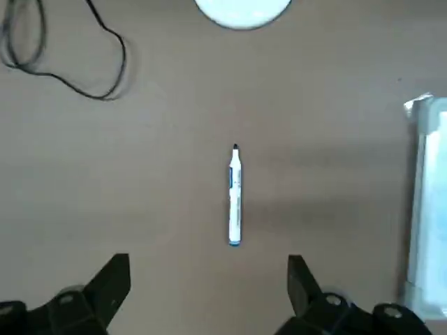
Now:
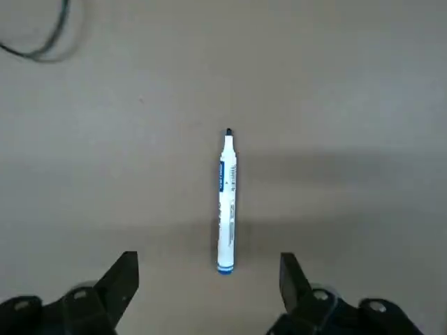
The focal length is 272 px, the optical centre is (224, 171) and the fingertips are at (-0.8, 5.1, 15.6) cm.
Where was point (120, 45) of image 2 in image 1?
[159, 87]
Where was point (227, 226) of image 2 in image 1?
[235, 212]
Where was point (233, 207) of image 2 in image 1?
[239, 198]
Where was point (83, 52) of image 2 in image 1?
[133, 93]
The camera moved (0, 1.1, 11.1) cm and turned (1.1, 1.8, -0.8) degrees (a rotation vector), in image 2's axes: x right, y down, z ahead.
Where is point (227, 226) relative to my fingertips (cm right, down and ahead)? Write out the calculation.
Match in image 1: (235, 212)
Lens distortion: small
Corrected for the turn = (235, 212) rotated by (-1.1, -1.8, 0.8) degrees = (226, 217)
Parallax in y = 217 − 226 = -9 px, too small to triangulate
Estimated depth ≈ 25.8 cm
Right of the camera = (x − centre x) × depth ÷ focal length = (227 − 224) × 25.8 ÷ 272 = 0.3 cm
Down from the camera = (y − centre y) × depth ÷ focal length = (226 − 171) × 25.8 ÷ 272 = 5.2 cm
Offset = (right, down, depth) − fingertips = (0.3, 5.2, 25.8) − (-0.8, 5.1, 15.6) = (1.1, 0.1, 10.2) cm
If I closed now, would that point be between the fingertips? no
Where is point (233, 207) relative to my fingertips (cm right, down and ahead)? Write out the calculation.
Match in image 1: (239, 198)
Lens distortion: small
Corrected for the turn = (239, 198) rotated by (-1.1, -1.8, 0.8) degrees = (230, 203)
Parallax in y = 203 − 207 = -4 px, too small to triangulate
Estimated depth ≈ 25.8 cm
Right of the camera = (x − centre x) × depth ÷ focal length = (233 − 224) × 25.8 ÷ 272 = 0.9 cm
Down from the camera = (y − centre y) × depth ÷ focal length = (207 − 171) × 25.8 ÷ 272 = 3.4 cm
Offset = (right, down, depth) − fingertips = (0.9, 3.4, 25.8) − (-0.8, 5.1, 15.6) = (1.7, -1.7, 10.2) cm
If I closed now, would that point be between the fingertips? no
